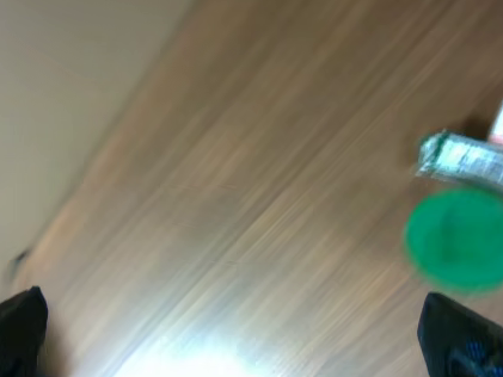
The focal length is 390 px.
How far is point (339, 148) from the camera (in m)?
0.366
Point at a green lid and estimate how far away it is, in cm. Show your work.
Location: (466, 245)
Opposite edges: (449, 285), (481, 191)
Size in pixels = √((481 − 449)² + (285 − 191)²) = 99 px
Physical size ≈ 7.6 cm
Distance = focal length × physical size / size in pixels = 390 × 7.6 / 99 = 29.9 cm
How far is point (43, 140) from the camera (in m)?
0.481
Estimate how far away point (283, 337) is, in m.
0.365
